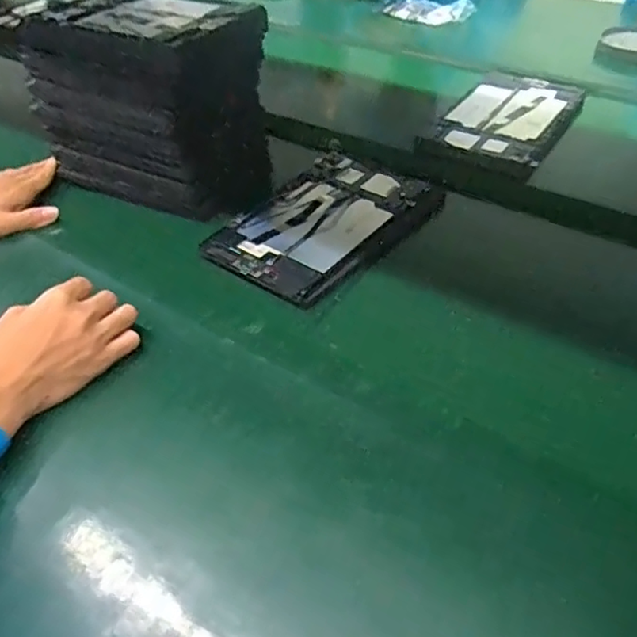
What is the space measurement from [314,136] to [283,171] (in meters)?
0.061

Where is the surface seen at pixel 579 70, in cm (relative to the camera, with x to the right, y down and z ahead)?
(55.2, -52.6, 122.0)

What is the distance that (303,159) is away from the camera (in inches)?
30.08

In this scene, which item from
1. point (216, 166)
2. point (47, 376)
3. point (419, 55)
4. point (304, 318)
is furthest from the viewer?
point (419, 55)

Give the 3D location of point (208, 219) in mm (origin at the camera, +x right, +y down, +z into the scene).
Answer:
(-131, -119, 687)

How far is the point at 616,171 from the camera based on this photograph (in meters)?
1.084

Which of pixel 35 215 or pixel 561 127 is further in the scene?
pixel 561 127

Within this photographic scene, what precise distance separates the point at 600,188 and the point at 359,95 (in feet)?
1.822

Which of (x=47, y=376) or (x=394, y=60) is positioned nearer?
(x=47, y=376)

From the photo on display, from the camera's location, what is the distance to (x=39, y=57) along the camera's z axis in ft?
2.161

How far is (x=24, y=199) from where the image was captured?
2.274ft

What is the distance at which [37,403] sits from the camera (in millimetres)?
466

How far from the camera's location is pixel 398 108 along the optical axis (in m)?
1.357

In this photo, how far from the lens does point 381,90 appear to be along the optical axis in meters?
1.324

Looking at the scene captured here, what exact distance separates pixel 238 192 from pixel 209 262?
0.480 feet

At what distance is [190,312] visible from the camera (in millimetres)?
557

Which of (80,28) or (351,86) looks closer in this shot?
(80,28)

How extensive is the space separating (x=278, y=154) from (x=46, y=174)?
0.959 ft

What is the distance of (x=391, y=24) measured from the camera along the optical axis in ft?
3.984

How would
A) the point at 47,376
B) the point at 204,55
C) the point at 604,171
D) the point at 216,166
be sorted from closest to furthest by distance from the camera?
1. the point at 47,376
2. the point at 204,55
3. the point at 216,166
4. the point at 604,171

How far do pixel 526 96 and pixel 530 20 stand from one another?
0.495 m

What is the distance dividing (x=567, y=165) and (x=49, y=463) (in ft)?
3.459

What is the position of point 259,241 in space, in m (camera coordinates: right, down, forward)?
(-0.065, -0.085, 0.631)
